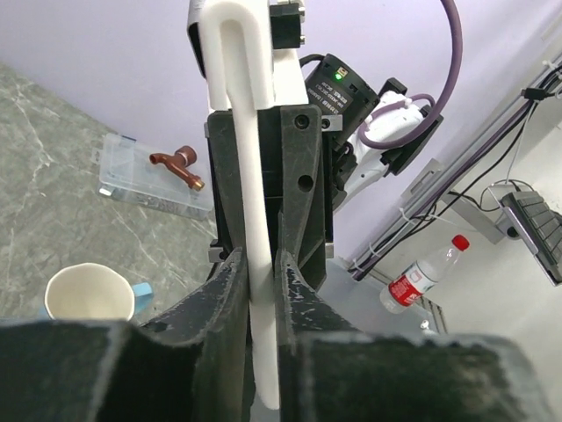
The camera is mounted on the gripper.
Seen from the camera, which is farther off, pixel 543,358 or pixel 47,273? Reply in plain English.
It would be pixel 543,358.
How far off is pixel 363,96 from whoever took this picture? Reply in plain English.
Roughly 277mm from the viewpoint.
Estimate the camera's range to pixel 369,279. Reply in plain English.
Pixel 369,279 sits about 901mm away.
Report the depth value at pixel 469,381. Reply in plain English.
31mm.
What is the depth value of pixel 558,225? Reply in plain English.
Close to 753mm.
Measure how far pixel 369,279 and pixel 469,381 are from each other. Reply in plain English.
903mm
